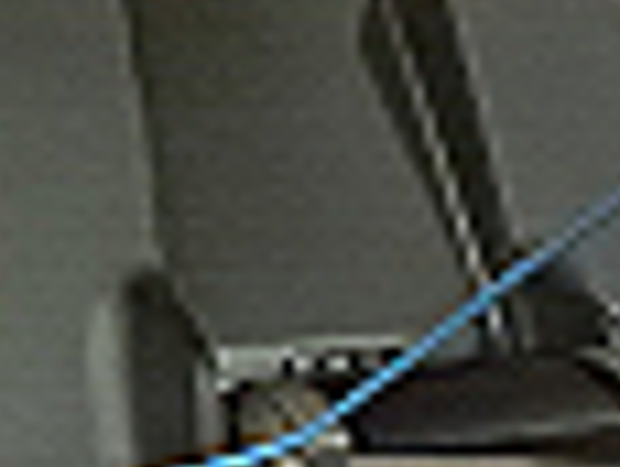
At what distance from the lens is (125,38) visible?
0.468m

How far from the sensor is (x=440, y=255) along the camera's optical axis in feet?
1.798

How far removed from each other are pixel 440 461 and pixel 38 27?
0.268 metres

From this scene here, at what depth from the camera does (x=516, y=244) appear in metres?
0.538

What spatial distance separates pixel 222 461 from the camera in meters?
0.359

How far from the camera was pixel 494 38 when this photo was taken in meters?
0.573

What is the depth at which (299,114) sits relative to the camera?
0.542m

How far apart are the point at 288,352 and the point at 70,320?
0.115 m

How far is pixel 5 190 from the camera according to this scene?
1.389ft

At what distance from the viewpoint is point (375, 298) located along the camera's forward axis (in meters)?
0.520

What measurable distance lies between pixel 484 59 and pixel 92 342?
27.8 centimetres

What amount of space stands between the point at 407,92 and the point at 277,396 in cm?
25.1

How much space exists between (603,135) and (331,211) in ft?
0.549

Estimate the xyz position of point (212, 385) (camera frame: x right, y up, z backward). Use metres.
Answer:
(-0.039, -0.060, -0.391)

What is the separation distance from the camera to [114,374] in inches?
16.24

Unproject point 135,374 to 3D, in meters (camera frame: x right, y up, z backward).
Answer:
(-0.073, -0.060, -0.411)

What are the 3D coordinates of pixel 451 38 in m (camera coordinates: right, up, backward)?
(0.076, 0.109, -0.565)
